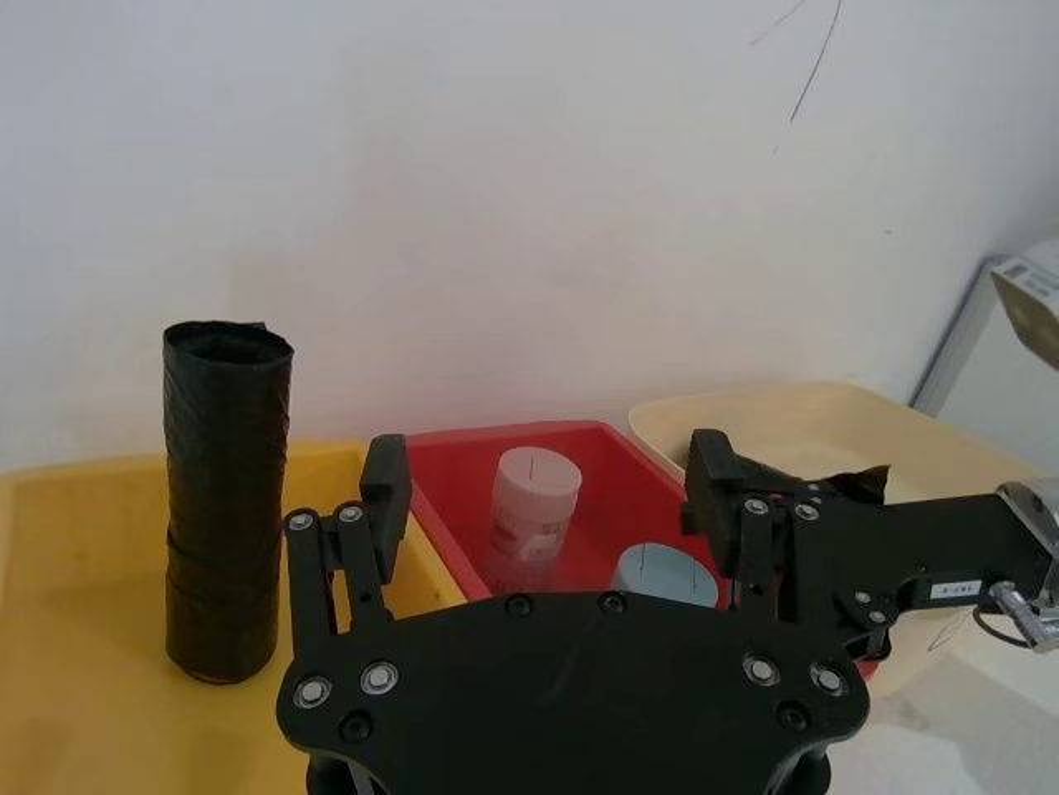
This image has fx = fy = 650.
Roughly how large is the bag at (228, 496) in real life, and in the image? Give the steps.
Real size ≈ 16.7 cm
Opposite edges: (228, 323), (228, 683)
Apparent size = 683 − 323 = 360 px
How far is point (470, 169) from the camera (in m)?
0.399
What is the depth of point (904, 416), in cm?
65.4
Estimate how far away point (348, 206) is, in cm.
36.3
